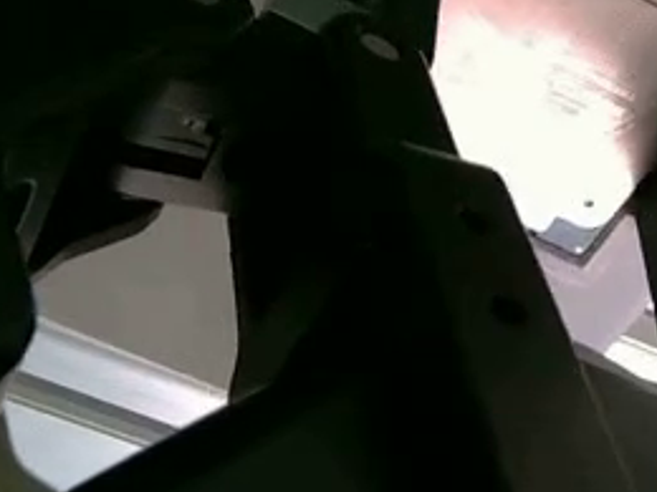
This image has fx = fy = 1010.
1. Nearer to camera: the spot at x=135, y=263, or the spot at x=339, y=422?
The spot at x=339, y=422
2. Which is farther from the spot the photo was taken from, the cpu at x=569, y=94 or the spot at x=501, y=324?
The cpu at x=569, y=94
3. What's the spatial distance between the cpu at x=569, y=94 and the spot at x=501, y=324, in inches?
3 inches
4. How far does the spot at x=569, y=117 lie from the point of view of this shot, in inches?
6 inches
